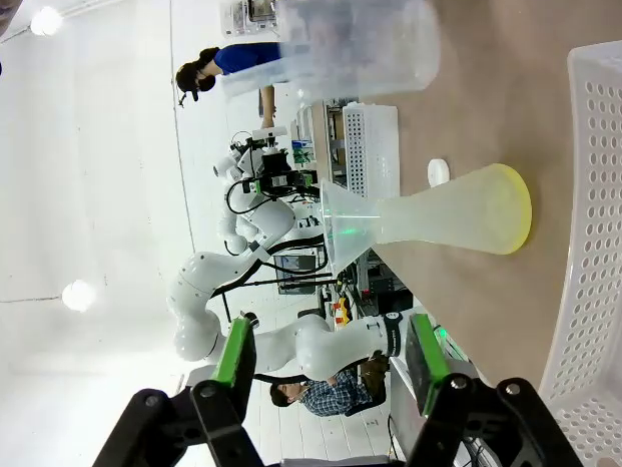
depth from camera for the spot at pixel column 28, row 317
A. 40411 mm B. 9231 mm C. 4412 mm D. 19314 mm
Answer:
C
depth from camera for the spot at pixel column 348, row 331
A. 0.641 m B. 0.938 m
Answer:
B
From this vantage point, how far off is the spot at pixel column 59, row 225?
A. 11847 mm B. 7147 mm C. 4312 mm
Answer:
C
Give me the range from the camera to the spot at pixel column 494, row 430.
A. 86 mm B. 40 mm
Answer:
A
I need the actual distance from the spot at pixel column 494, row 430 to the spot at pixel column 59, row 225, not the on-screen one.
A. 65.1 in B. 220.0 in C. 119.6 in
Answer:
B
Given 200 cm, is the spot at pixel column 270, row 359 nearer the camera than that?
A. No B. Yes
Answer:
B
